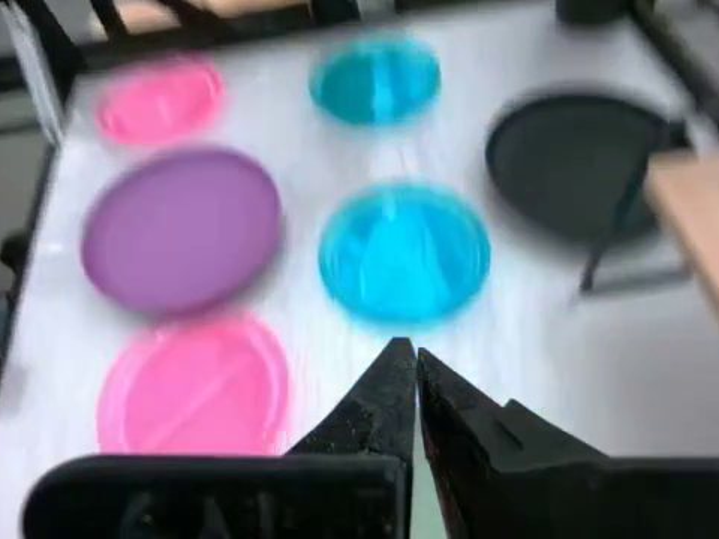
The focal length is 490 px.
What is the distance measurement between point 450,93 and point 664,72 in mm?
240

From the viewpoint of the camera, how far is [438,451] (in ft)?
0.269

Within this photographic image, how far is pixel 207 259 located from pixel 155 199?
0.321 ft

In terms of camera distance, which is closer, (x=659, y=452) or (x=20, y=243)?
(x=659, y=452)

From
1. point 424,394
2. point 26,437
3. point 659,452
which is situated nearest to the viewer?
point 424,394

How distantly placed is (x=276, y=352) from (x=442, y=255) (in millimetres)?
172

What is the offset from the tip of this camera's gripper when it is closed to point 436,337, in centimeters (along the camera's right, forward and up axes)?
(5.3, 29.7, -3.8)

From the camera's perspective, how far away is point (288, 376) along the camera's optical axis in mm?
399

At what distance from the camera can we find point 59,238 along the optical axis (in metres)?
0.501

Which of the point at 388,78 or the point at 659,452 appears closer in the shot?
the point at 659,452

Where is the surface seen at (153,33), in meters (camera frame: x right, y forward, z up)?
(-0.277, 0.654, 0.317)

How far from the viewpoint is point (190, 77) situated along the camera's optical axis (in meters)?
0.609

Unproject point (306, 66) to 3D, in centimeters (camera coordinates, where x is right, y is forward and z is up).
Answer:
(-6.6, 60.9, 25.3)

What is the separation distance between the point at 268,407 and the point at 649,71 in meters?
0.543

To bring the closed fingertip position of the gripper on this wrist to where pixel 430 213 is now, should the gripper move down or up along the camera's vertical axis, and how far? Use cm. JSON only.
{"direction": "up", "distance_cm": 7.3}

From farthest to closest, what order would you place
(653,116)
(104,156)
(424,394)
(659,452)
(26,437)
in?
(104,156)
(653,116)
(26,437)
(659,452)
(424,394)

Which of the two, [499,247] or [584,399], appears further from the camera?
[499,247]

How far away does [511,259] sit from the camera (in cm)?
43.8

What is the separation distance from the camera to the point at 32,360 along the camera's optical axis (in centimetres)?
43.0

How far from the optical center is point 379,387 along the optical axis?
0.262 feet

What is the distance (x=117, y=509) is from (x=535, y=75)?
617 mm

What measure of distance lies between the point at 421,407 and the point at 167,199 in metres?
0.474

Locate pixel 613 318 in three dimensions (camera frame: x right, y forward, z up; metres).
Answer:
(0.210, 0.400, -0.040)

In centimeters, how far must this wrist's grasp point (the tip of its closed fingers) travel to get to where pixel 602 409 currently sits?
31.9

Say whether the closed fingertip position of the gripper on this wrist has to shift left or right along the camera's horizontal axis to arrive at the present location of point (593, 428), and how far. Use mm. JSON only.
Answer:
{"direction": "right", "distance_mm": 162}

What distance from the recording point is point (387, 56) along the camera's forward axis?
595 millimetres

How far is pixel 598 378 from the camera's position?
14.80 inches
